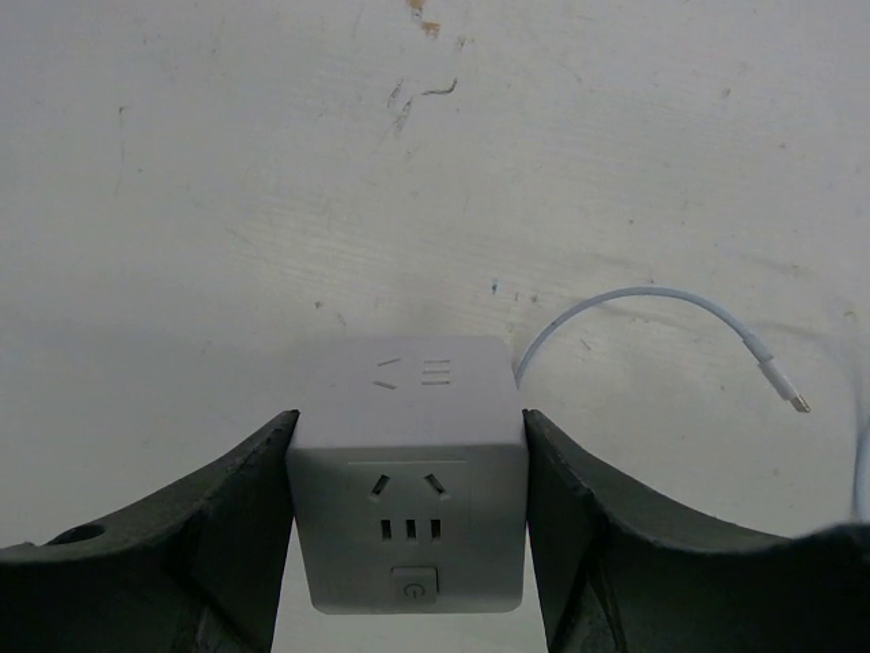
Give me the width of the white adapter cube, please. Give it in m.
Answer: 0.056 m
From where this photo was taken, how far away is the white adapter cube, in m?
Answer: 0.122 m
